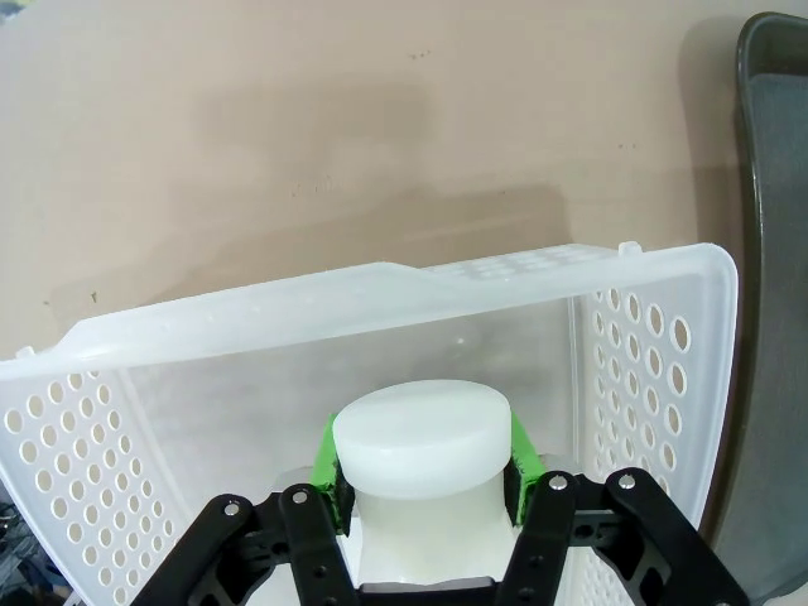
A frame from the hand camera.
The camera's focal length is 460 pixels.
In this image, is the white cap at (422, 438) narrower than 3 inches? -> Yes.
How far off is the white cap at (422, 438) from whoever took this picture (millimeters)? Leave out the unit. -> 116
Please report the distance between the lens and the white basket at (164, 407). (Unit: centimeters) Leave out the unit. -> 17.2
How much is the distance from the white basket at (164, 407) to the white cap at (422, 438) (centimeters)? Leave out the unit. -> 12.0
